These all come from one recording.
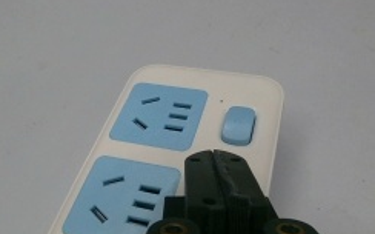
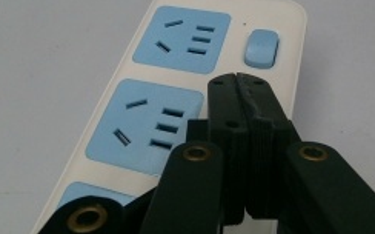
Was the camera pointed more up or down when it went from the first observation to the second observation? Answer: down
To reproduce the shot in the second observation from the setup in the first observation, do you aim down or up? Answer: down
